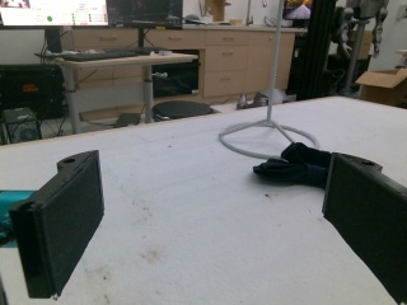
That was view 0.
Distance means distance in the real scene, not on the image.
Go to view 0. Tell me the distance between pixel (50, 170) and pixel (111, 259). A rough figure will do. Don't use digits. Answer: sixteen centimetres
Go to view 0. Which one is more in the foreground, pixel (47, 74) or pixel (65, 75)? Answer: pixel (65, 75)
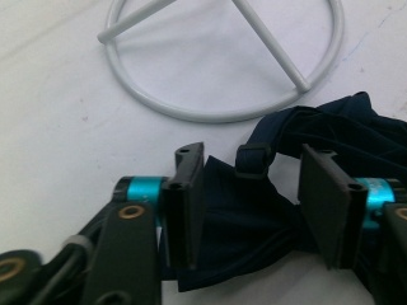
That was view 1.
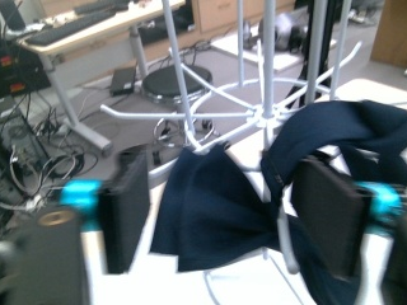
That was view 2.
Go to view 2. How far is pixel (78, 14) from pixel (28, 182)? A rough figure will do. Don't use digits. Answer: ninety-two centimetres
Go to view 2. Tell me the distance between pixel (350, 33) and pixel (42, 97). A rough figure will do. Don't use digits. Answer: two hundred seventy-five centimetres
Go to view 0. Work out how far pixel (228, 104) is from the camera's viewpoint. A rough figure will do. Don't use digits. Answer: three hundred eighteen centimetres
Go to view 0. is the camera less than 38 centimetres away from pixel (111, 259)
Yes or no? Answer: yes
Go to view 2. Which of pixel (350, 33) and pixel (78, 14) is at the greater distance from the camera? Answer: pixel (350, 33)
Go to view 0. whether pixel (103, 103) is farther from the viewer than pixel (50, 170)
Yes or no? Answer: yes
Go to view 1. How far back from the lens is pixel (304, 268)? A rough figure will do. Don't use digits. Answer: eleven centimetres
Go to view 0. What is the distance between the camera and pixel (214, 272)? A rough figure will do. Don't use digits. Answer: eighteen centimetres
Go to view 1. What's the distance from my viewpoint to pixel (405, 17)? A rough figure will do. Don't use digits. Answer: fifteen centimetres
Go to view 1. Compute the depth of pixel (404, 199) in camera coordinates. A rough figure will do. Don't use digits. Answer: seven centimetres
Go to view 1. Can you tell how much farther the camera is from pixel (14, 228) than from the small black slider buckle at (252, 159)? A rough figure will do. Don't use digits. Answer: four centimetres
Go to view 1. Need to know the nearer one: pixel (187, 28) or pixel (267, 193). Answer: pixel (267, 193)
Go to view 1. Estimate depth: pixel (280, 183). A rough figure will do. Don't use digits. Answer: twelve centimetres
